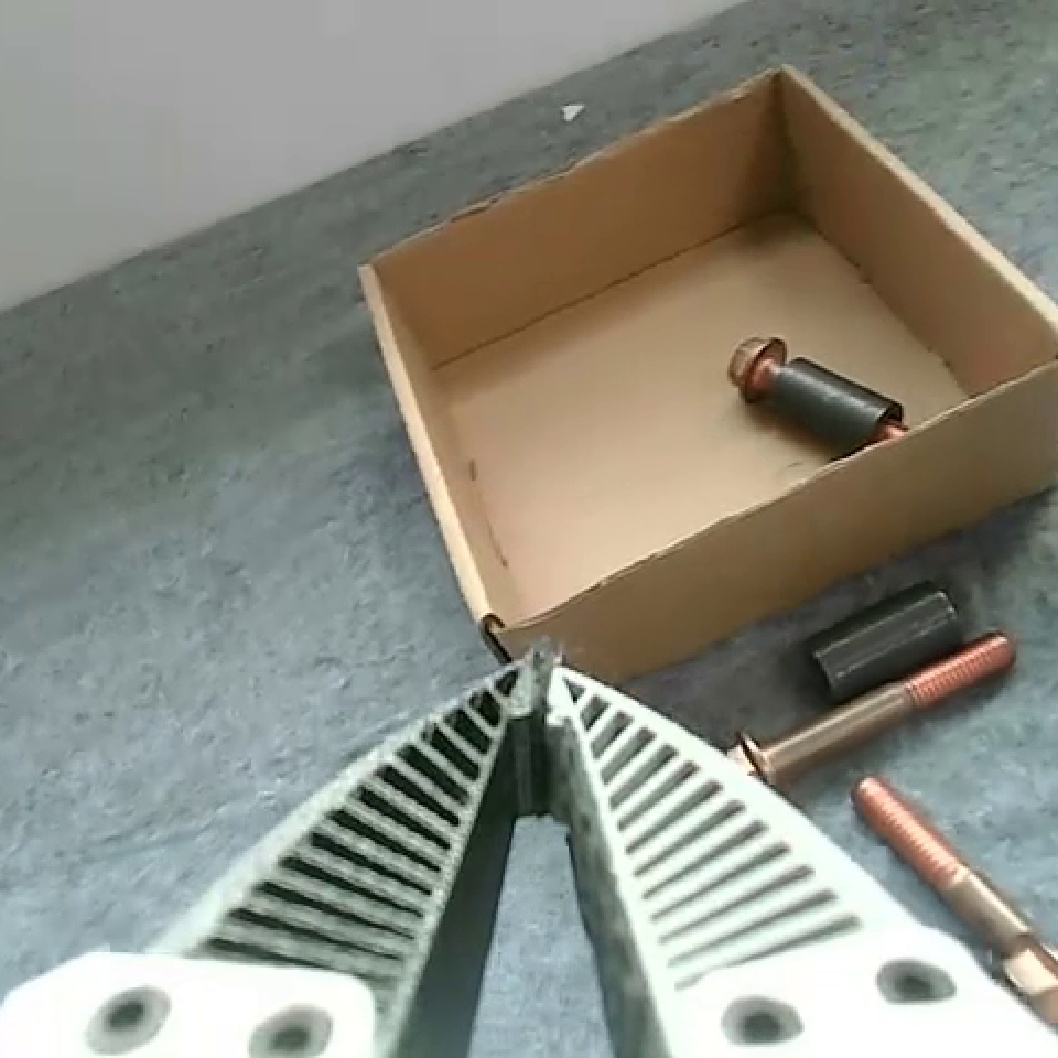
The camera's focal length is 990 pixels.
What's the overall length of the spare sleeve? Round it. about 3 centimetres
Find the depth of the spare sleeve. Round it. about 23 centimetres
